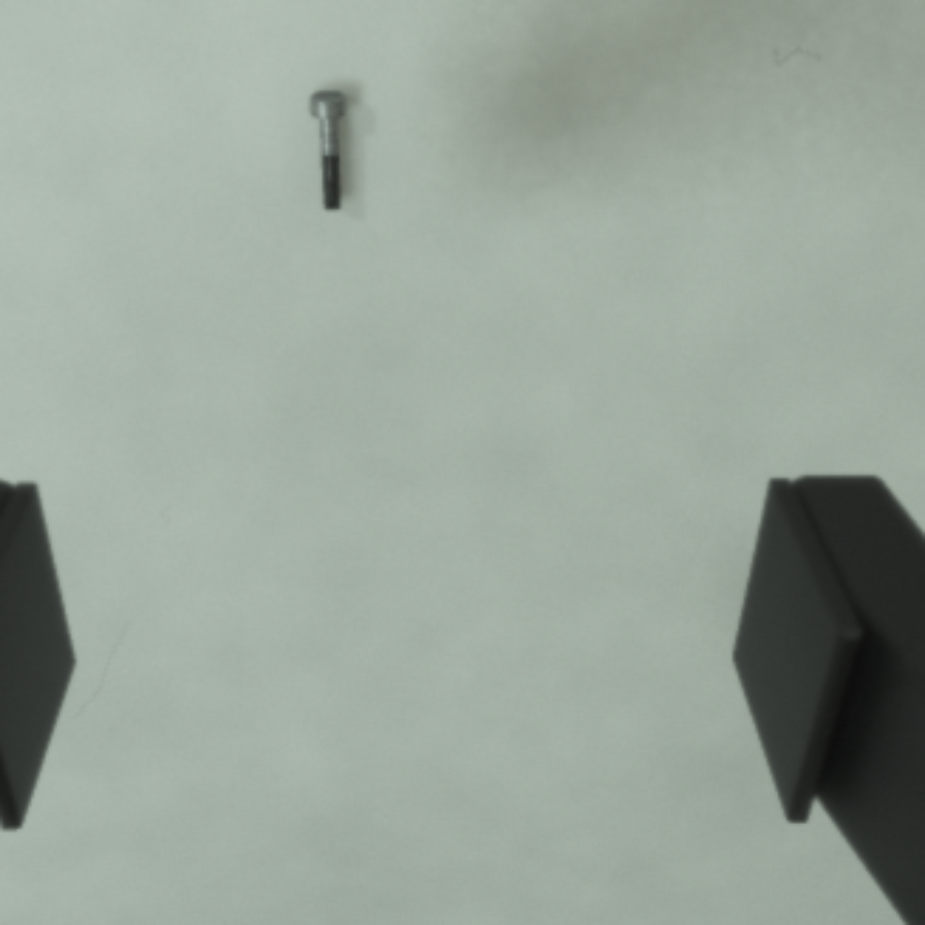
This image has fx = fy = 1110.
- Sideways, where's the bolt near 329,142 compared to the fingertips?
- 1.2 centimeters left
- which way to nudge the arm for the point at 4,462, left or right
- left
- The point at 77,553, left of the hand or right of it?
- left
